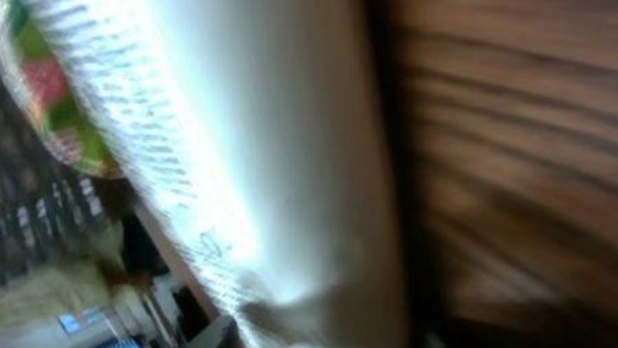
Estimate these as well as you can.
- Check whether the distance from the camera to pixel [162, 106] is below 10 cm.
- yep
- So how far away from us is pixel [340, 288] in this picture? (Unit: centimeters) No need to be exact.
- 8 cm
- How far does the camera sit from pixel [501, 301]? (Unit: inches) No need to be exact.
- 3 in
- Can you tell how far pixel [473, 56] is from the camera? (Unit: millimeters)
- 60 mm
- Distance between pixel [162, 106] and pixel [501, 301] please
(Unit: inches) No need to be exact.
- 3 in
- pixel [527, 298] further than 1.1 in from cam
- yep
